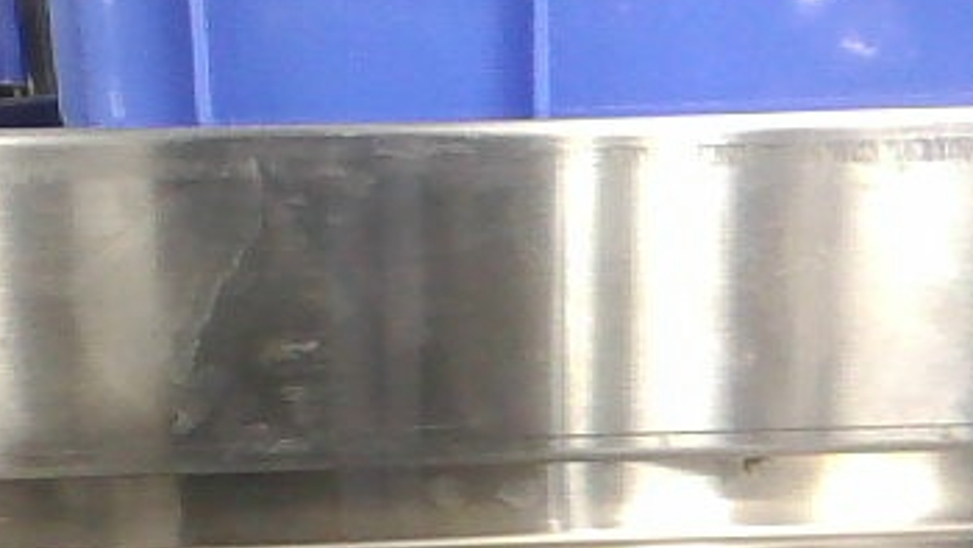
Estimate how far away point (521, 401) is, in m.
0.279
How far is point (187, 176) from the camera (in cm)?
26.5
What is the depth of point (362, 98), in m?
0.277
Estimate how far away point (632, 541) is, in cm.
31.8
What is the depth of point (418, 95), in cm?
27.7
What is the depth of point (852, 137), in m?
0.269
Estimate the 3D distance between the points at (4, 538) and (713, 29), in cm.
19.0
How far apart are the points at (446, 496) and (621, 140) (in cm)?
9.3
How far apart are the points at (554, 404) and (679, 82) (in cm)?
7.0
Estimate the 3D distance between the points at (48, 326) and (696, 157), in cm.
13.2
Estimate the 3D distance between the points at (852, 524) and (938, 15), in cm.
11.4
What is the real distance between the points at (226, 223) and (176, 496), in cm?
7.3
